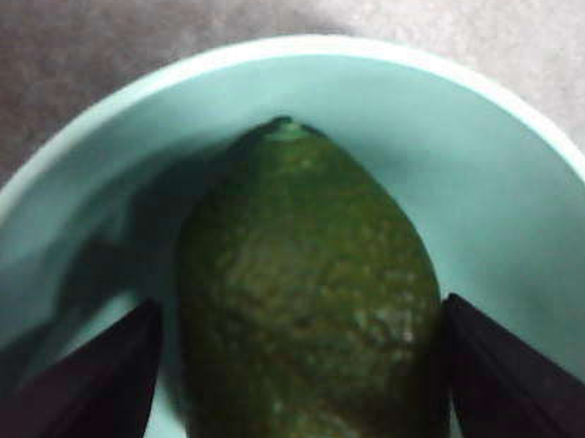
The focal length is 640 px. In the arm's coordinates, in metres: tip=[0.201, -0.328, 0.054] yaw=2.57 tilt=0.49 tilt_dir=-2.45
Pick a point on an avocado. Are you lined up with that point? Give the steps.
Avocado: at (308, 287)
Where the gripper would land: (309, 316)
Error right in the picture ≈ -0.005 m
Error up in the picture ≈ 0.008 m
Picture right, in the arm's axes = (cos(yaw), sin(yaw)) = (cos(2.57), sin(2.57)) = (-0.841, 0.541)
Picture up, in the arm's axes = (-sin(yaw), cos(yaw)) = (-0.541, -0.841)
Move = error right × picture right + error up × picture up = -0.005 × (-0.841, 0.541) + 0.008 × (-0.541, -0.841) = (0.000, -0.009) m
Goal = tip + move = (0.201, -0.328) + (0.000, -0.009) = (0.201, -0.337) m
Distance to move = √(0.000² + (-0.009)²) = 0.009 m
Lined up (within 0.02 m)? 0.009 < 0.02, so yes
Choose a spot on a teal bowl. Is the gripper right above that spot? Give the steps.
Teal bowl: at (524, 231)
Where the gripper would land: (309, 316)
Error right in the picture ≈ 0.043 m
Error up in the picture ≈ 0.016 m
Picture right, in the arm's axes = (cos(yaw), sin(yaw)) = (cos(2.57), sin(2.57)) = (-0.841, 0.541)
Picture up, in the arm's axes = (-sin(yaw), cos(yaw)) = (-0.541, -0.841)
Move = error right × picture right + error up × picture up = 0.043 × (-0.841, 0.541) + 0.016 × (-0.541, -0.841) = (-0.045, 0.010) m
Goal = tip + move = (0.201, -0.328) + (-0.045, 0.010) = (0.156, -0.318) m
Distance to move = √((-0.045)² + 0.010²) = 0.046 m
Lined up (within 0.02 m)? 0.046 ≥ 0.02, so no
